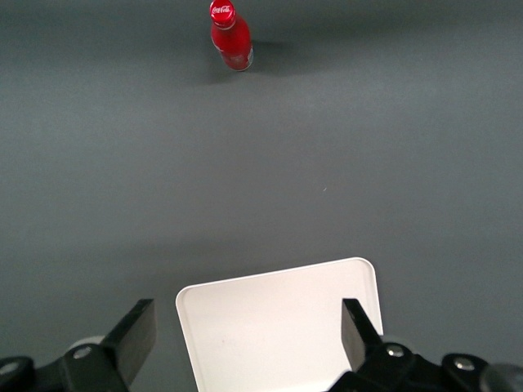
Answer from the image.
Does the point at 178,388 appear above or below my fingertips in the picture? Below.
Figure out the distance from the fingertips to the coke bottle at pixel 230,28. 352mm.
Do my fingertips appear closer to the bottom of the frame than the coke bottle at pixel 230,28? Yes.
